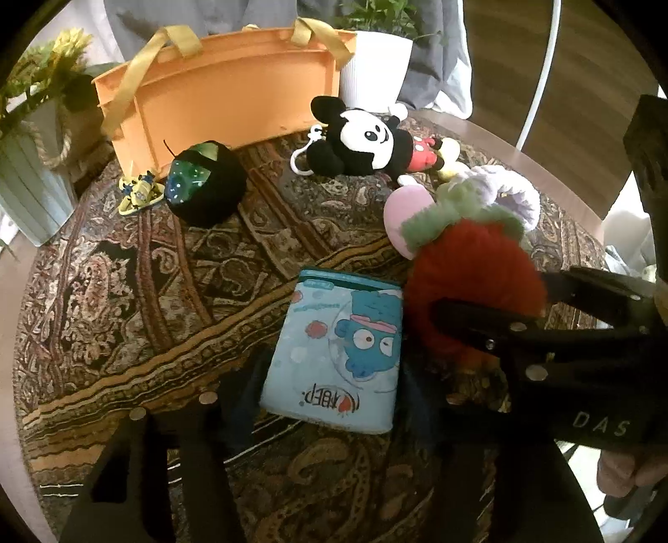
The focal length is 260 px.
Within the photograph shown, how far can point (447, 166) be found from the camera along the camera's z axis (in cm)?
22.3

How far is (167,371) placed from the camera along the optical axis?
112 mm

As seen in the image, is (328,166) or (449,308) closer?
(449,308)

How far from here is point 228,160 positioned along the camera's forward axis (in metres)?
0.153

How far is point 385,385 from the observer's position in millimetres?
93

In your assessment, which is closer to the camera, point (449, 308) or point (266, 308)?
point (449, 308)

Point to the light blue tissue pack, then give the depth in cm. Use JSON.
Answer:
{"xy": [334, 351], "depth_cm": 10.0}

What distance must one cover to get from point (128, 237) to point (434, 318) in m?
0.236

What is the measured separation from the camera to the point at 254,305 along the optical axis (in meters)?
0.140

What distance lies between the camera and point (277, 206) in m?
0.193

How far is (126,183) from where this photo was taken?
0.171 meters

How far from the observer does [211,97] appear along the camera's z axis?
18.4cm

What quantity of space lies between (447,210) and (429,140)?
0.518 ft

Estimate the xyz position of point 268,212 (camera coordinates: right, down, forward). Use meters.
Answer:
(-0.048, -0.055, 0.188)

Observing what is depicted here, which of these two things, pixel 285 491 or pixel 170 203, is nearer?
pixel 285 491

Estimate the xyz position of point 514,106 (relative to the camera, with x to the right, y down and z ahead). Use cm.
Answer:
(40.0, -38.7, 34.8)

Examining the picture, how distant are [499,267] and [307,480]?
127 millimetres

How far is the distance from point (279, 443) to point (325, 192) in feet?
0.605
